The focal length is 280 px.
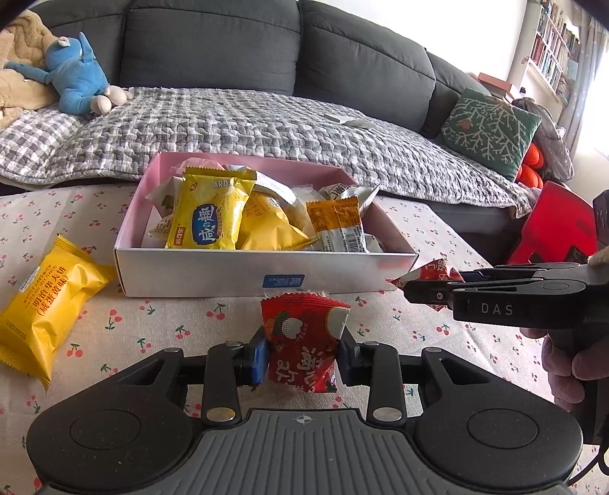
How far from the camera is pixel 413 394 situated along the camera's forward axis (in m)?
0.18

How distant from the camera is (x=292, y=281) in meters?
0.22

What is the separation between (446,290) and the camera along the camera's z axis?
0.574ft

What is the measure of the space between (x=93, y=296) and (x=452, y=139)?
3.985ft

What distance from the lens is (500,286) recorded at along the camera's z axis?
0.450 ft

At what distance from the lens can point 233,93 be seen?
0.65m

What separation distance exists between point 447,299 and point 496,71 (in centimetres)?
205.9

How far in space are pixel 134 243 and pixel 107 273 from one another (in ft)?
0.14

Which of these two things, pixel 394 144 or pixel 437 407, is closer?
pixel 437 407

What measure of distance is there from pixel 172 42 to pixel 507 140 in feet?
3.96

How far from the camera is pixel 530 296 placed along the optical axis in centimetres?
11.1

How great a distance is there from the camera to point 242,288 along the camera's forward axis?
0.699 ft

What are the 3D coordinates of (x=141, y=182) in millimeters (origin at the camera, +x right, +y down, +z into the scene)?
(-157, -77, 231)

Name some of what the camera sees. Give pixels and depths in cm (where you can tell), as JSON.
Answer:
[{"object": "red snack packet", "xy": [303, 334], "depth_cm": 12.4}, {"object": "pink box", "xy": [243, 272], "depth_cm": 20.4}, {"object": "blue plush toy", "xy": [80, 75]}, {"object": "yellow sandwich-biscuit pack", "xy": [45, 304]}, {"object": "green cushion", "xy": [491, 131], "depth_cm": 85.8}]

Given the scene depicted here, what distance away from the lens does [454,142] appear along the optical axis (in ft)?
3.14

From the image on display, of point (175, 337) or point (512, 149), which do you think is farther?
point (512, 149)

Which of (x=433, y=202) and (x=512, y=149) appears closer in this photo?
(x=433, y=202)

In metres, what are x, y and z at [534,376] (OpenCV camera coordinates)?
(0.254, 0.125, 0.220)
